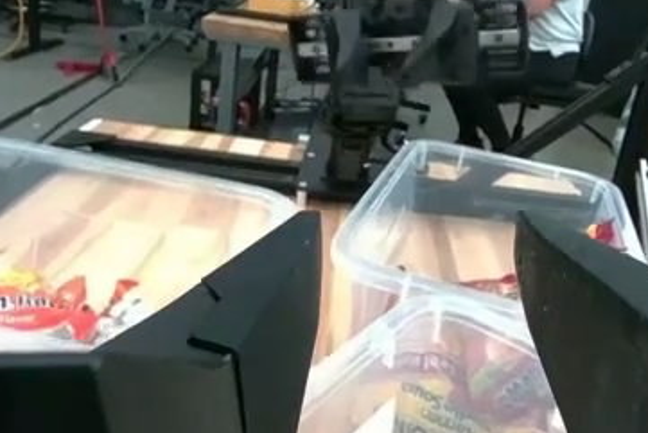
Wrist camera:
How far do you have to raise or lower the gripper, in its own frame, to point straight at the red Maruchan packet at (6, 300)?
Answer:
12.7 cm down
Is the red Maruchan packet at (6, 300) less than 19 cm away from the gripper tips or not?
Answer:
No
